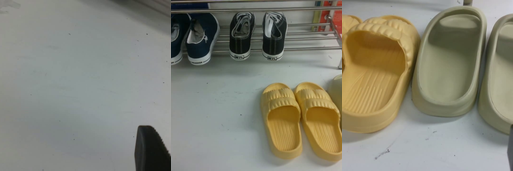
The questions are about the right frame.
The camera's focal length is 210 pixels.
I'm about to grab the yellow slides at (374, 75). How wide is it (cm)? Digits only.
9.3
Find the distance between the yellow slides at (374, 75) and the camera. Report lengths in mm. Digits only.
307
